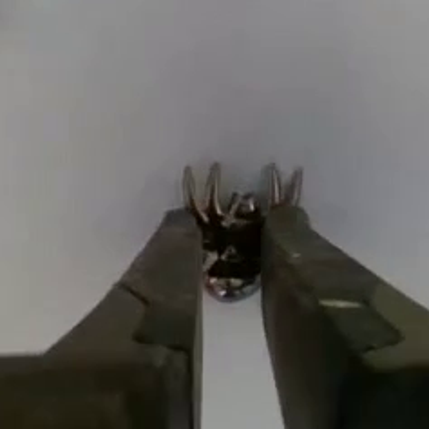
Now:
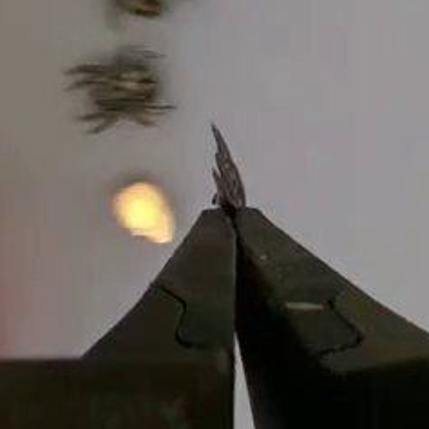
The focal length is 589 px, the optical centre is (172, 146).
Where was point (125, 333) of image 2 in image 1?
on the gripper
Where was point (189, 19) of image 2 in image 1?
out of view
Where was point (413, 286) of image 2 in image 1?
out of view
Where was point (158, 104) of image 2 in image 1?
out of view
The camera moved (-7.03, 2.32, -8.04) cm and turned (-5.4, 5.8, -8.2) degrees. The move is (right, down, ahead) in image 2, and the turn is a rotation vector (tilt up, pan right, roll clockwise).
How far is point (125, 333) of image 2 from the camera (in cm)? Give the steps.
Same point in image 1: it moves with the camera, so can't triangulate
Estimated depth ≈ 6.3 cm
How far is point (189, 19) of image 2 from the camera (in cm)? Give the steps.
Same point in image 1: out of view, so can't triangulate
Estimated depth ≈ 18.3 cm
